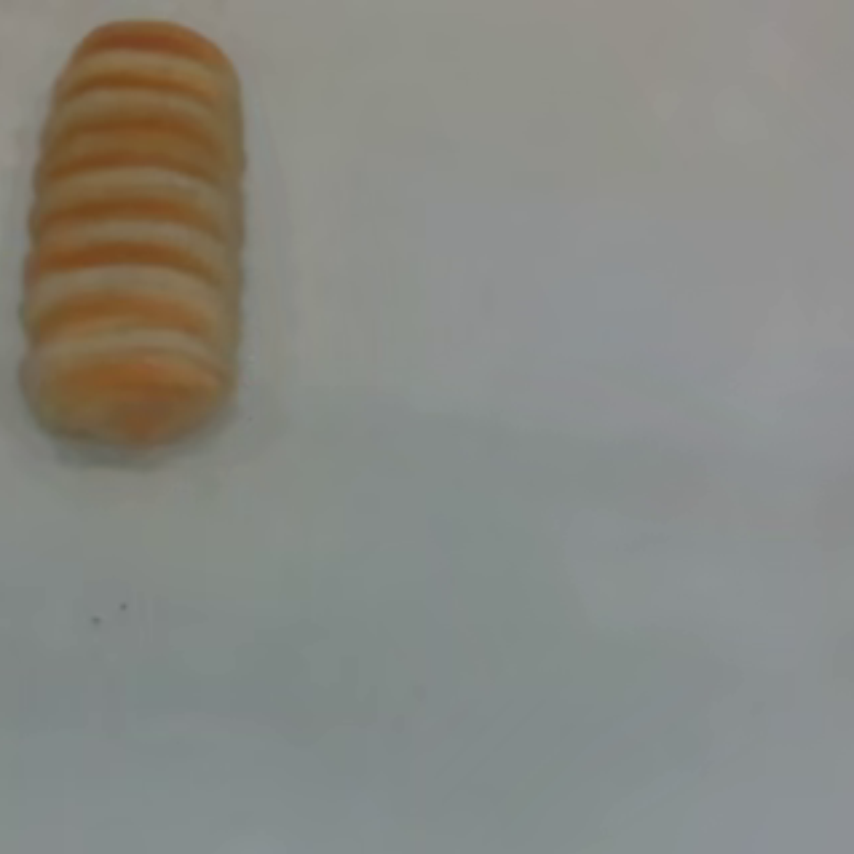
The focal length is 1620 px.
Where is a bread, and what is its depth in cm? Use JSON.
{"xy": [135, 236], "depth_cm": 47.0}
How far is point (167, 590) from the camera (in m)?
0.467
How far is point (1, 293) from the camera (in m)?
0.509
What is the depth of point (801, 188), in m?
0.539
